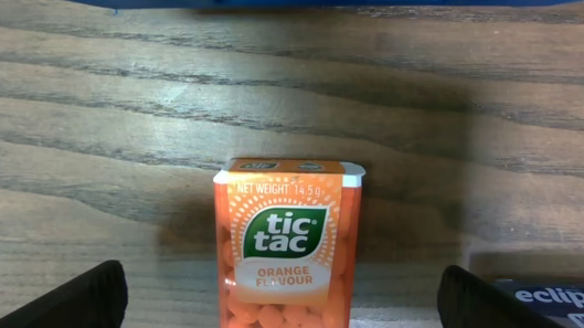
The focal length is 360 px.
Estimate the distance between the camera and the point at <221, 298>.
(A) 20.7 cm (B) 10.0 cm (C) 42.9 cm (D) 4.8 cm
B
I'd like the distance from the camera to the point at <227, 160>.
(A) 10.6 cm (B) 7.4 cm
A
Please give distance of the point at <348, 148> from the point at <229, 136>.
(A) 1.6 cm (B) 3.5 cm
B
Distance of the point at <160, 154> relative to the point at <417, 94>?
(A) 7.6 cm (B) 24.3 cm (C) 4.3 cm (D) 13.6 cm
A
